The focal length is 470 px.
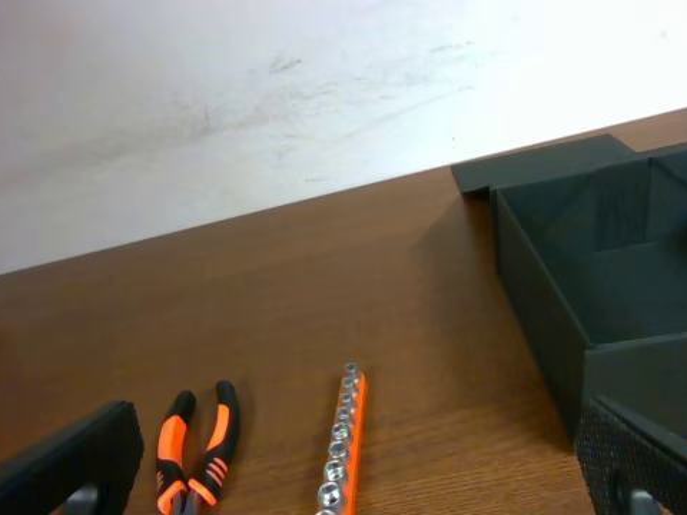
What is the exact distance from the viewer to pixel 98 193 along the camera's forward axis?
61.8 centimetres

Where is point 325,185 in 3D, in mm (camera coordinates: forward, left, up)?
(625, 23, 97)

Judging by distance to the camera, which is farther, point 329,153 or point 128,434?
point 329,153

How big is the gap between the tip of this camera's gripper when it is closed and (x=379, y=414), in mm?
222

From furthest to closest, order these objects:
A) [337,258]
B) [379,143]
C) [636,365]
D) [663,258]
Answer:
[379,143] > [337,258] > [663,258] > [636,365]

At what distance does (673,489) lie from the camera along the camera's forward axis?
0.07m

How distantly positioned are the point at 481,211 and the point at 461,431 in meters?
0.28

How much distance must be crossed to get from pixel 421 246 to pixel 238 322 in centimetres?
19.1

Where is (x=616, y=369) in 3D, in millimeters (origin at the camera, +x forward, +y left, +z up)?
(219, -132, -55)

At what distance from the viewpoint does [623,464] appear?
77 millimetres

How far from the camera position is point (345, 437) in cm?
27.4

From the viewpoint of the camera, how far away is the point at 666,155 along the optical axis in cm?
33.9

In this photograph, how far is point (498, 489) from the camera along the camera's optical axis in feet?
0.80

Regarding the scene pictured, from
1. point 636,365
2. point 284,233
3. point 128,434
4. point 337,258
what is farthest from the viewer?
point 284,233

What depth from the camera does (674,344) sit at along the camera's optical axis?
8.23 inches

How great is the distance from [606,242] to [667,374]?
186mm

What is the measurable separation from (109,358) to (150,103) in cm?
30.5

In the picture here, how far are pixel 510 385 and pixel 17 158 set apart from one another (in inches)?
24.69

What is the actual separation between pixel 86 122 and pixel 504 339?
538 millimetres

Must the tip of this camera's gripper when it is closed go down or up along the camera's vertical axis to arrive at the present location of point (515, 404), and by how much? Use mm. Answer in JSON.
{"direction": "down", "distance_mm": 57}

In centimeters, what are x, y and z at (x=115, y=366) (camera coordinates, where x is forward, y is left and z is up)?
(42.3, 20.4, -9.8)

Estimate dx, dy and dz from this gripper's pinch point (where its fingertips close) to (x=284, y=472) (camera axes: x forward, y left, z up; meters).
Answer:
(0.192, 0.039, -0.099)

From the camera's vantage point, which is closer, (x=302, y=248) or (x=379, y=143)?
(x=302, y=248)

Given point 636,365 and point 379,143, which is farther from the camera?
point 379,143

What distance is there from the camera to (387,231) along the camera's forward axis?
507mm

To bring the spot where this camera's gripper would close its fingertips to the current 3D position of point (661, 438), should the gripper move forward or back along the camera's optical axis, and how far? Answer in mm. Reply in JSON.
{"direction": "back", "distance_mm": 25}

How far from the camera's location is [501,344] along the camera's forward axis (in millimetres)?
329
